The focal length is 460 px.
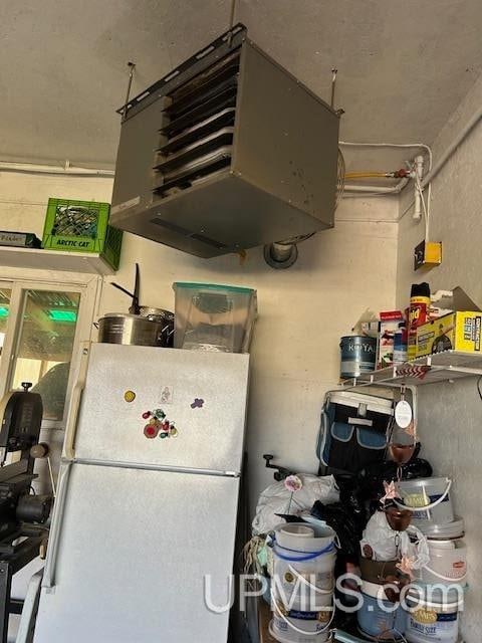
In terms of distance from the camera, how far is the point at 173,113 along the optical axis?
1.73 metres

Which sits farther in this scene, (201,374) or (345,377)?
(345,377)

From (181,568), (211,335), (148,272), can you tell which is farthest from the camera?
(148,272)

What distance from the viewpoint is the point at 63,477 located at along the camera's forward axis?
1868mm

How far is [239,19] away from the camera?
172cm

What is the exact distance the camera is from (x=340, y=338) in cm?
265

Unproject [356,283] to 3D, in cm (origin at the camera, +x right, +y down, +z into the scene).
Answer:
(70, -23, 278)

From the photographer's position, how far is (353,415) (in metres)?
2.35

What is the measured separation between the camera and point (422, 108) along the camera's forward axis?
209 centimetres

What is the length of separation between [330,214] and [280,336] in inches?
41.9

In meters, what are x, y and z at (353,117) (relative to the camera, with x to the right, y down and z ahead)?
(0.54, -0.97, 2.19)

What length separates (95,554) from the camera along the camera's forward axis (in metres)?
1.83

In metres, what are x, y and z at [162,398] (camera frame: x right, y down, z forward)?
(-0.33, 0.32, 1.94)

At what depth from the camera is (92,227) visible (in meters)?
2.54

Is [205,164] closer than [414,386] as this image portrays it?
Yes

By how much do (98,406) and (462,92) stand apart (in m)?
2.04

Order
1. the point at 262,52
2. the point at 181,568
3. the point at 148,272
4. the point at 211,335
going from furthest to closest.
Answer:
the point at 148,272
the point at 211,335
the point at 181,568
the point at 262,52

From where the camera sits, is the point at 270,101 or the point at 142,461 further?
the point at 142,461

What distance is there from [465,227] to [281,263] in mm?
1102

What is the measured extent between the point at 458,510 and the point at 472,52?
5.72ft

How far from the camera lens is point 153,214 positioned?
5.95 feet

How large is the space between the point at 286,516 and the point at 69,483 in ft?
3.00

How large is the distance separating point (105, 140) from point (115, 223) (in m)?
0.91
